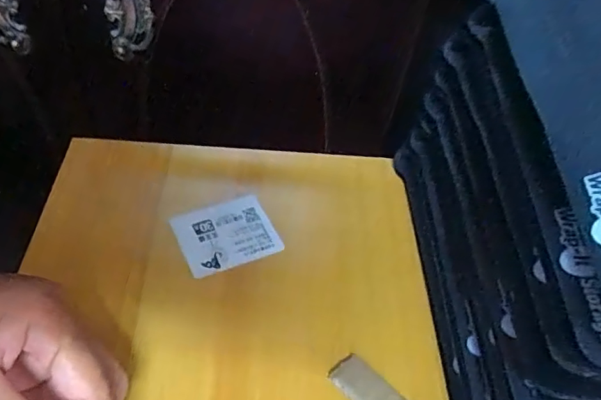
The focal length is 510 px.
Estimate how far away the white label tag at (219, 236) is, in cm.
32.1
